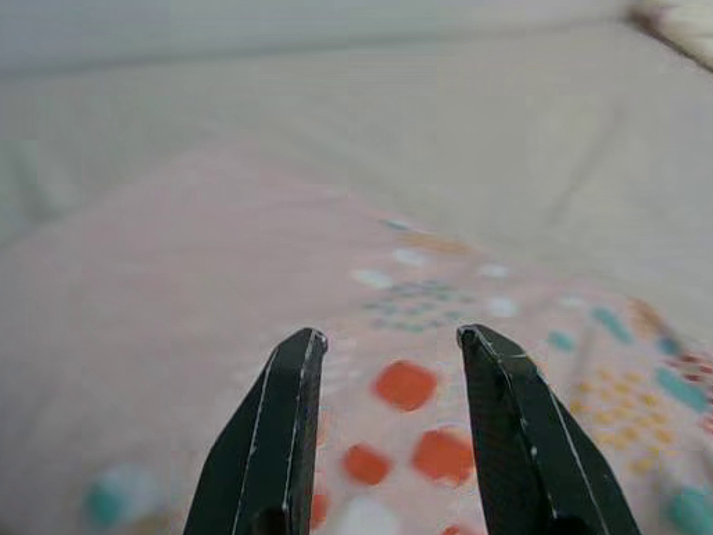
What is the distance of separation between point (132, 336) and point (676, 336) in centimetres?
33.1

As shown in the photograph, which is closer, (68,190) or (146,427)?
(146,427)

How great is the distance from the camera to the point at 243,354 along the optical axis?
313mm

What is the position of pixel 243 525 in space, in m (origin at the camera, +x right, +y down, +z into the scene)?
(-0.013, 0.030, 0.066)

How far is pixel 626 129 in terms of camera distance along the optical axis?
0.802 metres

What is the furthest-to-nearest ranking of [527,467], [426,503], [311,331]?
[426,503] → [311,331] → [527,467]

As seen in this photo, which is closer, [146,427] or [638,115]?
[146,427]

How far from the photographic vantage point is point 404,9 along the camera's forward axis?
2.864 feet

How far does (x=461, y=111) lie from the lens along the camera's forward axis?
31.20 inches

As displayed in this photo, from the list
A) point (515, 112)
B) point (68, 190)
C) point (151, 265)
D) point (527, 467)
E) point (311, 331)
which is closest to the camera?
point (527, 467)

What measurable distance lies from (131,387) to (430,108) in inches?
23.99

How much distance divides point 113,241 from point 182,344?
0.110m

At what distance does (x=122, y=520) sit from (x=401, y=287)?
0.197 m

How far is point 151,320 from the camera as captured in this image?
329 millimetres

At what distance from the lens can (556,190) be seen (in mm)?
676

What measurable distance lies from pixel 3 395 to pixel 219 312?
122mm

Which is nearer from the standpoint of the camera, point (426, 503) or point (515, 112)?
point (426, 503)

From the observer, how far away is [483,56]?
890 millimetres

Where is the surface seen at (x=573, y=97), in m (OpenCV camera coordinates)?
(0.323, -0.253, 0.838)

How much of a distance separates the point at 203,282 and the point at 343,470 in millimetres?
150

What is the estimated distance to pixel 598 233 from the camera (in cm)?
62.0

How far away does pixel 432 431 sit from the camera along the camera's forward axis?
0.284 m

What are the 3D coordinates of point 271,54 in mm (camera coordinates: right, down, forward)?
(-130, -324, 850)
